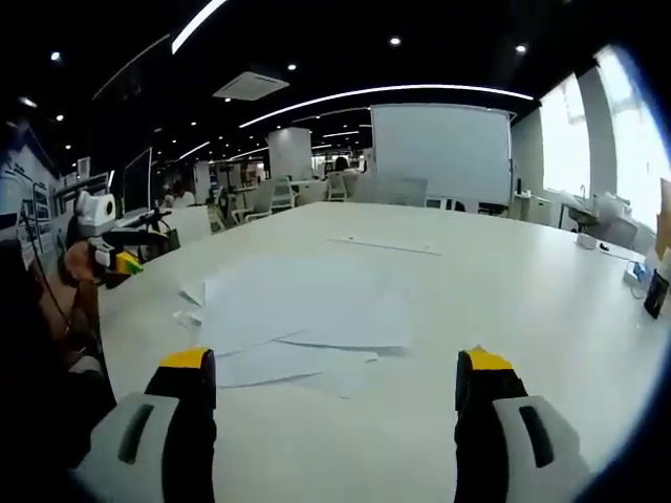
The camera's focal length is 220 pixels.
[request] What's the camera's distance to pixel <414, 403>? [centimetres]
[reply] Roughly 14.9 cm
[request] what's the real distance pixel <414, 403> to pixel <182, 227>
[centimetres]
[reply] Roughly 222.6 cm
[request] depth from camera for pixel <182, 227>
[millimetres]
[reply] Roughly 1724 mm
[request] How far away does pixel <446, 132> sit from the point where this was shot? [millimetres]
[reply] Roughly 1051 mm
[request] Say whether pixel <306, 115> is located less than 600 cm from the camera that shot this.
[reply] Yes
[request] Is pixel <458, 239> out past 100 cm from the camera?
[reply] No
